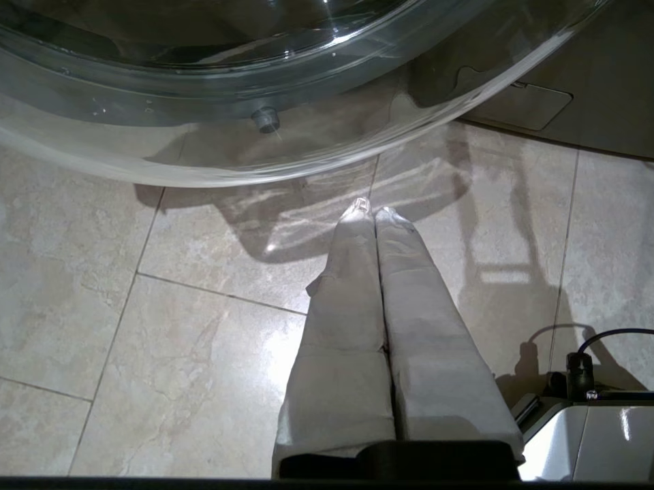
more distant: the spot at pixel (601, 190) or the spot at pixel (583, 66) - the spot at pixel (601, 190)
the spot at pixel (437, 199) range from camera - 74 cm
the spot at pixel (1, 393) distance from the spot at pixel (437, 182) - 78 cm
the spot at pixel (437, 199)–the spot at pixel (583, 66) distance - 28 cm
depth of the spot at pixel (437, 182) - 75 cm
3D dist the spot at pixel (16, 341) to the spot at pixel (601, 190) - 100 cm
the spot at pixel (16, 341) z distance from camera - 70 cm
